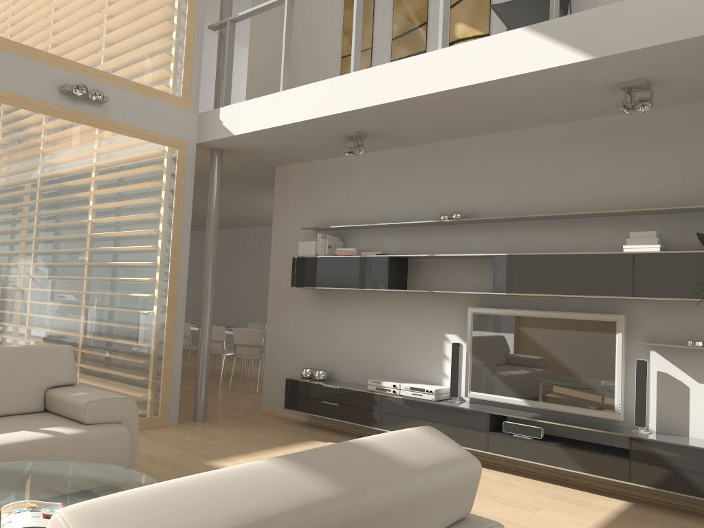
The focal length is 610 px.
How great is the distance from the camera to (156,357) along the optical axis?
18.4 ft

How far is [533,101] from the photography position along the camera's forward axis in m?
4.27

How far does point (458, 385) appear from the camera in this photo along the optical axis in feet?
16.3

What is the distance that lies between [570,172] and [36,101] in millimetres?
4193

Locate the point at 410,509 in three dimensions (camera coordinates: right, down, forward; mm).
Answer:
(152, 644, 1597)

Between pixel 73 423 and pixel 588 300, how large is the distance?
3.59 m

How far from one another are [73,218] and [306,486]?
14.2 ft

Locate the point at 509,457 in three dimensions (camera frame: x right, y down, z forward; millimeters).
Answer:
(1154, 1422, 4480)

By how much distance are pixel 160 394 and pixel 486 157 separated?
3615mm

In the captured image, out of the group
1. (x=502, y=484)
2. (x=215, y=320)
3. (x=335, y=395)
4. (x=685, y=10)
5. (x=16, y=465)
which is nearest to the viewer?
(x=16, y=465)

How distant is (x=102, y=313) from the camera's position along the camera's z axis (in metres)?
5.21

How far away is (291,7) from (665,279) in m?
3.75

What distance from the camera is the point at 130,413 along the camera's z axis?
12.6ft

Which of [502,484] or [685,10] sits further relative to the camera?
[502,484]

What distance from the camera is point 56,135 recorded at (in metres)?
4.91

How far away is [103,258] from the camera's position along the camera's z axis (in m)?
5.21

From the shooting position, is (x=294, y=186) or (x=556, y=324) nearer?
(x=556, y=324)

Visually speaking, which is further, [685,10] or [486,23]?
[486,23]

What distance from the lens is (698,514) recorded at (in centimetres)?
387

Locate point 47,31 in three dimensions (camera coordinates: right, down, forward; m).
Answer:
(-2.43, -1.86, 4.86)

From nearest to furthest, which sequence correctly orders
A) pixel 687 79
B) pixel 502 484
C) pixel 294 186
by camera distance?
pixel 687 79, pixel 502 484, pixel 294 186

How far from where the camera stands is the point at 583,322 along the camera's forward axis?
442 cm

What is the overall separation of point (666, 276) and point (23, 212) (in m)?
4.65
